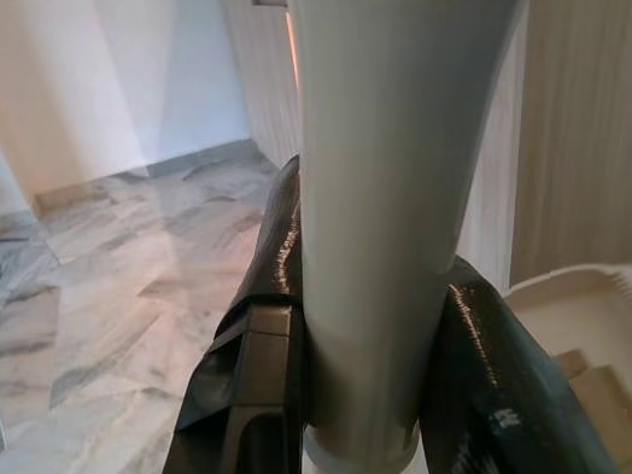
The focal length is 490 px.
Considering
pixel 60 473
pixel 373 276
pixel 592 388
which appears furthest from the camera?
pixel 60 473

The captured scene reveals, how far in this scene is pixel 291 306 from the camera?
0.07 meters

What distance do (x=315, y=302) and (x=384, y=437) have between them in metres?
0.03

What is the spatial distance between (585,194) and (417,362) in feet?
2.90

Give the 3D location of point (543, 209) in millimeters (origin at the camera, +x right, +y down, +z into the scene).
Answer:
(378, -47, 811)

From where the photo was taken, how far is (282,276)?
7.3 cm

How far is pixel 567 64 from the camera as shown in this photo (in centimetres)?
71.0

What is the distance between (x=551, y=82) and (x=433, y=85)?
2.496 ft

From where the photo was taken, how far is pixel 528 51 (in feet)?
2.21

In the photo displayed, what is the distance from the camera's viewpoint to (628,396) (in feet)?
1.73

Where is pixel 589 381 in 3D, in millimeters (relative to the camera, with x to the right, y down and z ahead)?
(307, 163, 548)

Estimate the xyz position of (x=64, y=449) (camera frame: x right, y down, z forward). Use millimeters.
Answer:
(-536, 452, 1051)

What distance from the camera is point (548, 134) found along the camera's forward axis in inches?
29.58

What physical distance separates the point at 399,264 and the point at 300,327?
0.02 meters

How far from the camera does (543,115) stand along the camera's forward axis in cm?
73.2

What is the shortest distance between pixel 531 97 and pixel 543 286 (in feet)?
0.94

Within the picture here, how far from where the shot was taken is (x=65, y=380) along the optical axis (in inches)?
48.50

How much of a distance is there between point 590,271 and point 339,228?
61.6 cm

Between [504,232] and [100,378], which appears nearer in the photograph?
[504,232]

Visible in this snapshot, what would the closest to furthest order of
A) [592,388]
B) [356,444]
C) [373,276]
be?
[373,276] < [356,444] < [592,388]

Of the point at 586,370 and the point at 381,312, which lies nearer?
the point at 381,312

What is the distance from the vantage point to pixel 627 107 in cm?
78.6

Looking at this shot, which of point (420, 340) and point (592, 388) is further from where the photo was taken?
point (592, 388)
